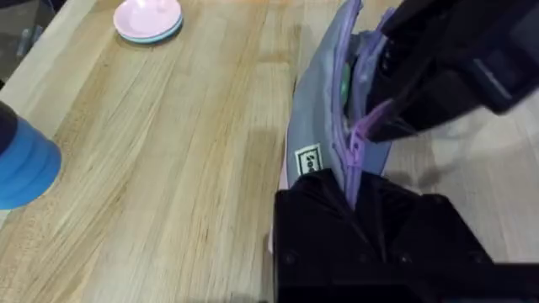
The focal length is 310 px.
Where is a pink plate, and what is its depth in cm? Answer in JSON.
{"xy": [148, 19], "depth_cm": 37.3}
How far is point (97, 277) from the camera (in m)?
0.237
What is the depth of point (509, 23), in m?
0.109
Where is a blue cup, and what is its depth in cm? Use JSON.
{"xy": [25, 160], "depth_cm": 24.8}
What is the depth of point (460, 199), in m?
0.264
